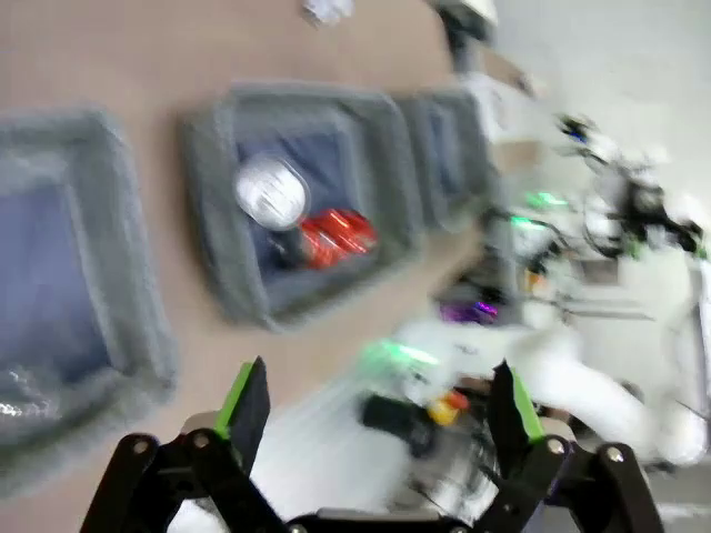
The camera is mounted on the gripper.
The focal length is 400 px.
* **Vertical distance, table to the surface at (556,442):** 13 inches
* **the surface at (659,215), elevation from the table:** 16 inches
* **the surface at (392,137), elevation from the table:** 3 inches
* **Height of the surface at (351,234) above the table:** 2 inches
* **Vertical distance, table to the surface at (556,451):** 13 inches
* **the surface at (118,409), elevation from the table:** 2 inches
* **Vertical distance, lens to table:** 14 inches
